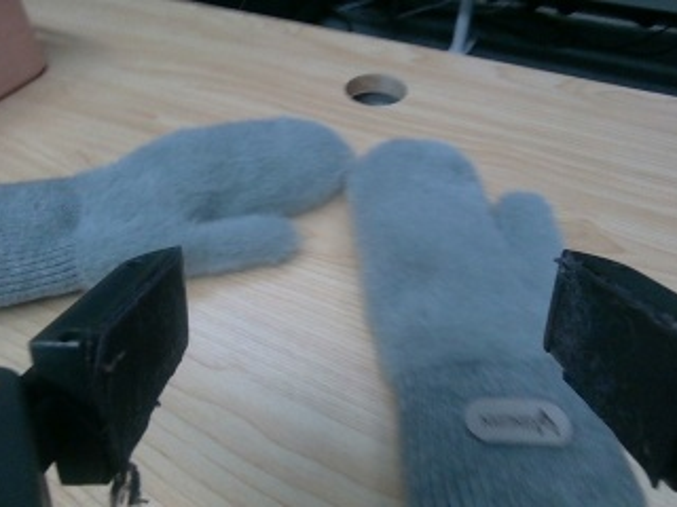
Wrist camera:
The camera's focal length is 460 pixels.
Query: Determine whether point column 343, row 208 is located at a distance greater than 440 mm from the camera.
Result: no
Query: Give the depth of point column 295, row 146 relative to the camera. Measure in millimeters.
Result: 281 mm
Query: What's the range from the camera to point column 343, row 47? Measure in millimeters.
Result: 424 mm
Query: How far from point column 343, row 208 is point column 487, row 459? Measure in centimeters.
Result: 16.8 cm
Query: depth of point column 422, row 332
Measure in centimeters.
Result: 20.0 cm
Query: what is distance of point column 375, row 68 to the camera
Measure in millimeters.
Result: 398 mm
